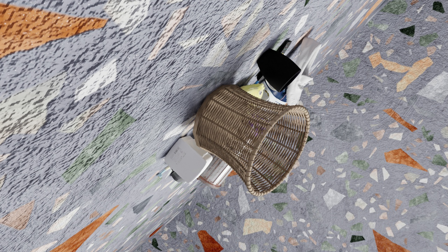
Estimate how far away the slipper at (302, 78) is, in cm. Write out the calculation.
Edges: (313, 39), (293, 105)
Actual size across the line of sight ≈ 24.3 cm
Size in pixels = sqrt((313 - 293)^2 + (105 - 39)^2) = 69 px
Focal length ≈ 320 px
Distance = focal length * actual size / size in pixels = 320 * 24.3 / 69 = 112.7 cm
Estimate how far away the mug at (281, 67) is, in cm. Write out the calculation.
Edges: (262, 53), (291, 82)
Actual size across the line of sight ≈ 11.1 cm
Size in pixels = sqrt((291 - 262)^2 + (82 - 53)^2) = 41 px
Distance = focal length * actual size / size in pixels = 320 * 11.1 / 41 = 86.6 cm
